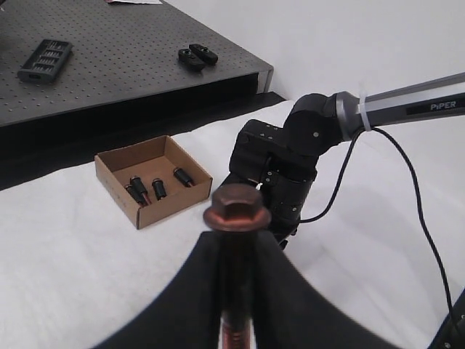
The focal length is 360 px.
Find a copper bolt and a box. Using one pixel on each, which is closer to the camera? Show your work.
Copper bolt: at (237, 210), depth: about 10.2 cm
Box: at (152, 159), depth: about 72.8 cm
Compare the depths: 10.2 < 72.8
Closer: copper bolt
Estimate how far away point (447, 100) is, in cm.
35.1
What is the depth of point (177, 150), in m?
0.70
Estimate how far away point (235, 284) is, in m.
0.11
